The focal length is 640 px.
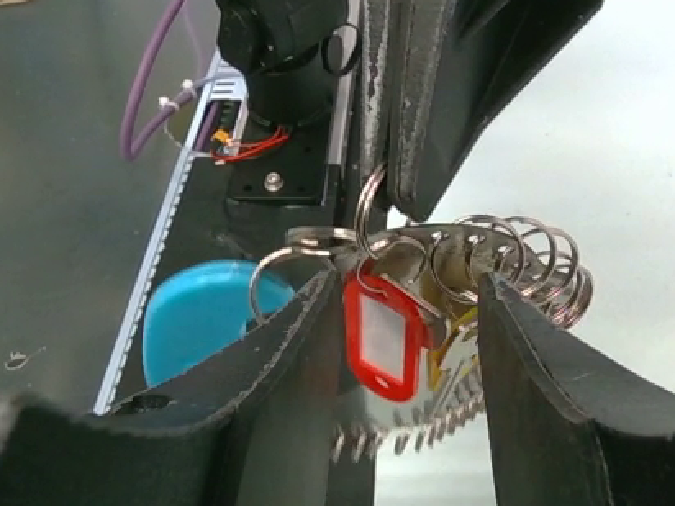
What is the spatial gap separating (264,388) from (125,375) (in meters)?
0.35

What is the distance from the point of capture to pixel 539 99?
0.52 metres

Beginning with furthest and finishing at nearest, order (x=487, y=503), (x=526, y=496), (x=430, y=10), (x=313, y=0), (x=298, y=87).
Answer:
(x=298, y=87) > (x=313, y=0) > (x=487, y=503) > (x=430, y=10) > (x=526, y=496)

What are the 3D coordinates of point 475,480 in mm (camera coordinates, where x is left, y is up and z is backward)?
(-76, -124, -351)

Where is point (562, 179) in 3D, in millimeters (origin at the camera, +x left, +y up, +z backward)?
(-171, 56, -470)

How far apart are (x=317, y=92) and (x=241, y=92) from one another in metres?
0.10

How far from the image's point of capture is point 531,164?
482 mm

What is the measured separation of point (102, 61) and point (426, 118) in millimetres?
554

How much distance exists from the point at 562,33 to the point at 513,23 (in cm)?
1.2

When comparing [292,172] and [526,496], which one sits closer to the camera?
[526,496]

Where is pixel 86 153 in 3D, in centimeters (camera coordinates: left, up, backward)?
(20.0, 8.1, -53.3)

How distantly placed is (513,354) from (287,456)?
0.115 ft

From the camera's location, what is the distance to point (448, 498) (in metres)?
0.35

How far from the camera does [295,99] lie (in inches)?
19.12

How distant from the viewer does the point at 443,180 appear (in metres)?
0.14

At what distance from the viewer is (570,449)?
0.198ft

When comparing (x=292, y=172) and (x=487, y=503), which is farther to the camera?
(x=292, y=172)

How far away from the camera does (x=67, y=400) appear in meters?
0.41

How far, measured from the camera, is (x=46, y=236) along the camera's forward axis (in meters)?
0.48

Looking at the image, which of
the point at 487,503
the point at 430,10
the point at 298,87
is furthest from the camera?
the point at 298,87

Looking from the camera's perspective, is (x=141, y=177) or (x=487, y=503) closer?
(x=487, y=503)

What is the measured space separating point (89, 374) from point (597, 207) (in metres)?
0.36

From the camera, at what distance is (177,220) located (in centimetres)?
47.9
